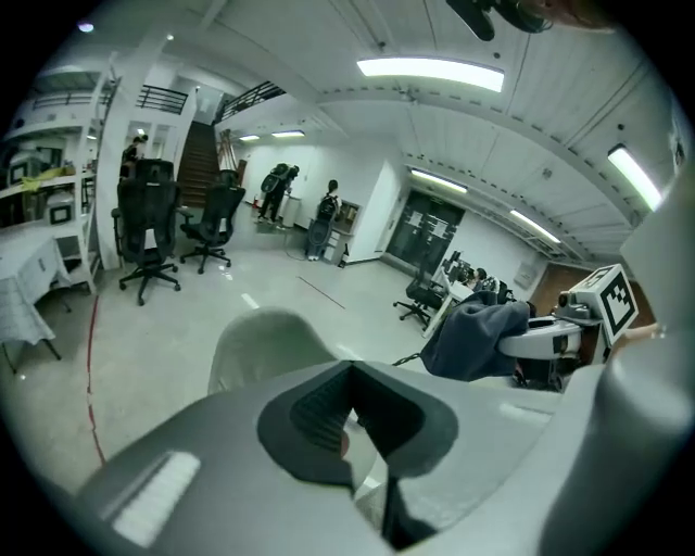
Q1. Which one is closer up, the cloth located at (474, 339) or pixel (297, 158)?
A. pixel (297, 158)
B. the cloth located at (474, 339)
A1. B. the cloth located at (474, 339)

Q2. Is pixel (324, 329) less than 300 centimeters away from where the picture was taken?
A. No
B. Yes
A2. B. Yes

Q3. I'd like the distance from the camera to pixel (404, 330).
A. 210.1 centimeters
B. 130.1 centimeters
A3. A. 210.1 centimeters

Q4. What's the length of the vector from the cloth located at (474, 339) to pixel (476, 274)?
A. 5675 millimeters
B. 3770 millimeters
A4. B. 3770 millimeters

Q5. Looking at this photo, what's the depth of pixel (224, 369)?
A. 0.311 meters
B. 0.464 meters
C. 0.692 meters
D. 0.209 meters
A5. A. 0.311 meters

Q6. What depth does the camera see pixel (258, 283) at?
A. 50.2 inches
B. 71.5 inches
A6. B. 71.5 inches

